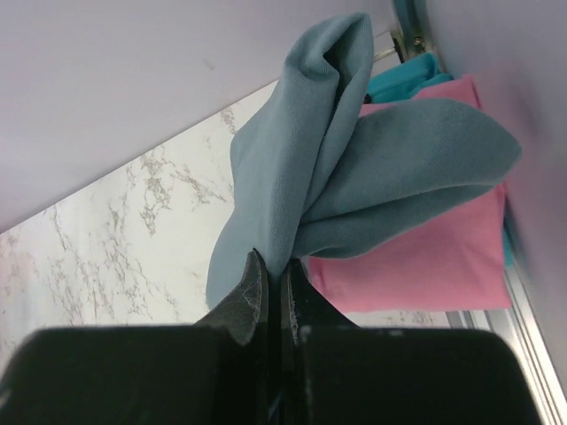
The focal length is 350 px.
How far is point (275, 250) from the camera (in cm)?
12.4
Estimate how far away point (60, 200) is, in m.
0.659
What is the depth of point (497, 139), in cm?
13.5
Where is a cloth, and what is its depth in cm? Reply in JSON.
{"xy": [402, 81], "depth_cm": 37.0}
